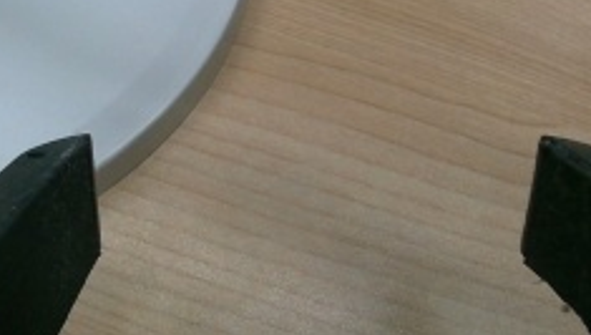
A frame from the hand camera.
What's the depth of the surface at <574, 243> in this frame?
approx. 8.6cm

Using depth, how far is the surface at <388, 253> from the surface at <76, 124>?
approx. 8.1cm

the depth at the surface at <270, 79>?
approx. 14.9cm

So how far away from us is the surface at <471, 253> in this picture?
approx. 13.5cm

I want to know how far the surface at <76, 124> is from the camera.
approx. 12.9cm

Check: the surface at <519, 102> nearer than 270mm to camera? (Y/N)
Y

